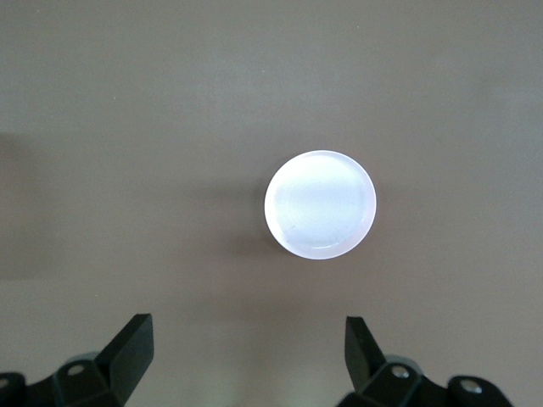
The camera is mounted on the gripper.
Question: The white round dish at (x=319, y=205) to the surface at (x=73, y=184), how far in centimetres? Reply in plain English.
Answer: Close to 42 cm.

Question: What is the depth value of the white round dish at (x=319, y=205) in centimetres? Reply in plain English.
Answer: 56 cm from the camera.

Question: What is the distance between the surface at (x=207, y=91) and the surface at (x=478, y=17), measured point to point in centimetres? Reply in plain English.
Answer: My estimate is 44 cm.

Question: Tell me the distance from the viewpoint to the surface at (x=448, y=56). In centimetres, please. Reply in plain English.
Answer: The depth is 51 cm.

